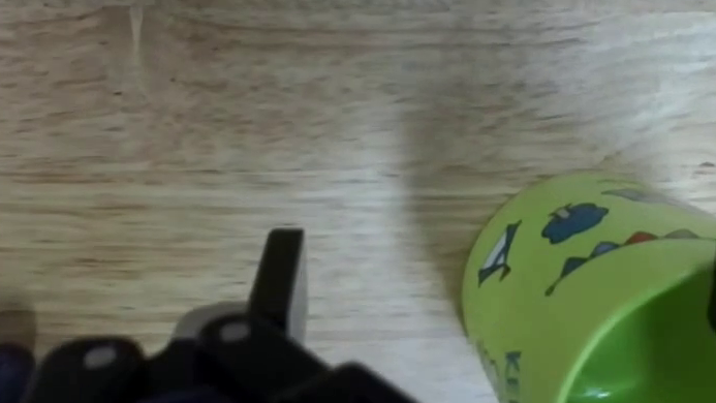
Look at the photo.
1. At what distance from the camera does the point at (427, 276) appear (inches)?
10.1in.
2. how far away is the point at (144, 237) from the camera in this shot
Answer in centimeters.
24.7cm.
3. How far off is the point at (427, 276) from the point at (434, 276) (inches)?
0.1in.
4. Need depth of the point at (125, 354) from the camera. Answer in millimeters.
111mm.
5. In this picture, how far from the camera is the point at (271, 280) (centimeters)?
13.5cm.
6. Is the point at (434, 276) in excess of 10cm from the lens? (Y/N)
Y.
